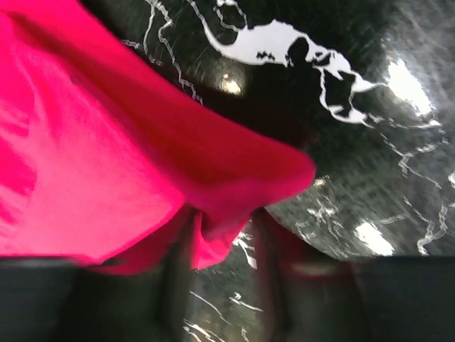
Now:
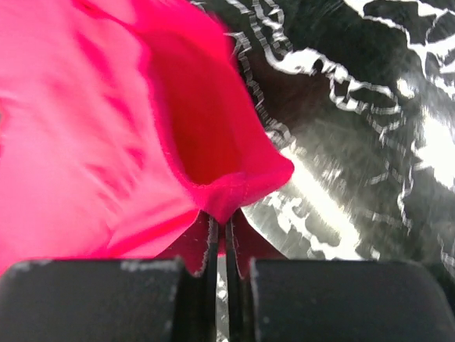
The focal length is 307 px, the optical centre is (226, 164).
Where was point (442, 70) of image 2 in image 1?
out of view
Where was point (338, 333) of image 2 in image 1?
on the gripper
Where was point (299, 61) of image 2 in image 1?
[262, 43]
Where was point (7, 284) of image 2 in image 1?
on the gripper
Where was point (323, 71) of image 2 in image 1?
[306, 61]
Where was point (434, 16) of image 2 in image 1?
out of view
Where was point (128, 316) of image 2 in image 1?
on the gripper
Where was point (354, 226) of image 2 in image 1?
hidden
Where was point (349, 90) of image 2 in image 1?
[353, 93]
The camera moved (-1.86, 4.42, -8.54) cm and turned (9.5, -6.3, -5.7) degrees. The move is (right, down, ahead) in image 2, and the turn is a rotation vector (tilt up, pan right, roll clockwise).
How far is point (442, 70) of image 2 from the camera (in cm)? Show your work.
In image 1: out of view, so can't triangulate
Estimated depth ≈ 16.7 cm
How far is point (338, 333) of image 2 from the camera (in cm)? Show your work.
In image 1: it moves with the camera, so can't triangulate
Estimated depth ≈ 2.9 cm
